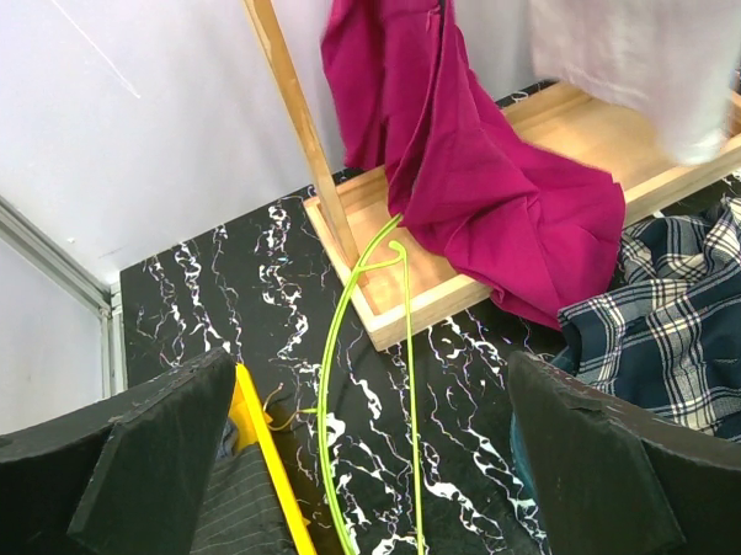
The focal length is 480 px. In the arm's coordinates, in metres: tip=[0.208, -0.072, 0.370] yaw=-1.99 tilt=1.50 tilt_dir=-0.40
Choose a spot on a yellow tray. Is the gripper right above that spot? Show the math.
Yellow tray: at (281, 490)
Spot straight below the gripper: (462, 552)
Error right in the image ≈ -0.158 m
Error up in the image ≈ 0.047 m
Image right, in the arm's axes = (cos(yaw), sin(yaw)) = (cos(-1.99), sin(-1.99)) = (-0.407, -0.913)
Image up, in the arm's axes = (-sin(yaw), cos(yaw)) = (0.913, -0.407)
Move = error right × image right + error up × image up = -0.158 × (-0.407, -0.913) + 0.047 × (0.913, -0.407) = (0.107, 0.125) m
New position = tip + move = (0.208, -0.072) + (0.107, 0.125) = (0.315, 0.053) m
Length of the move = √(0.107² + 0.125²) = 0.165 m
Lined up (within 0.02 m)? 0.165 ≥ 0.02, so no
